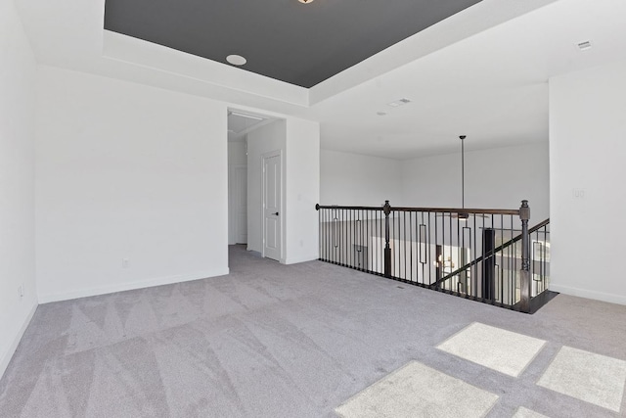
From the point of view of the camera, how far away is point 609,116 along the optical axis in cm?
334

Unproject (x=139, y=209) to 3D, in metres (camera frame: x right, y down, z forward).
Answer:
(-2.26, 0.00, 3.97)

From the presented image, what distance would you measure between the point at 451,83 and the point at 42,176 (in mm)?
4961

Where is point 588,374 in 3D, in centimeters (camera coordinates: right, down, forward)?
(179, 107, 198)

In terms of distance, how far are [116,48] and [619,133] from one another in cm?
551

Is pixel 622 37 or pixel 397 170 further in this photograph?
pixel 397 170

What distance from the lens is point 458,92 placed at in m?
4.25

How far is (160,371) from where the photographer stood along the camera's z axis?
80.9 inches

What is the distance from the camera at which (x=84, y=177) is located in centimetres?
361

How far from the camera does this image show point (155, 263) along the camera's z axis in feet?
13.5

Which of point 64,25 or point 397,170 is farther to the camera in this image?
point 397,170

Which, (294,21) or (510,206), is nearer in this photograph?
(294,21)

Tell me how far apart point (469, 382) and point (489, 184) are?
867cm

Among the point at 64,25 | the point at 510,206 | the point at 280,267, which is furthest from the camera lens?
the point at 510,206

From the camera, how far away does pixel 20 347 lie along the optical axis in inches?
94.3

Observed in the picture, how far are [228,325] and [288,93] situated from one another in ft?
11.4

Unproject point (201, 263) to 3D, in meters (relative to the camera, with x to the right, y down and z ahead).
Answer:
(-1.64, 0.80, 4.48)

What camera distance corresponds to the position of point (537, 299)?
3459 millimetres

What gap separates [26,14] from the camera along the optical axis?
2490 millimetres

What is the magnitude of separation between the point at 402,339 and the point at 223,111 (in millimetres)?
3939

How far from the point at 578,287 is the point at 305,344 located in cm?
333

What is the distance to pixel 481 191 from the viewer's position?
30.8 ft

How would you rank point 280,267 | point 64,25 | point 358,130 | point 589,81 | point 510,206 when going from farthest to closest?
point 510,206, point 358,130, point 280,267, point 589,81, point 64,25
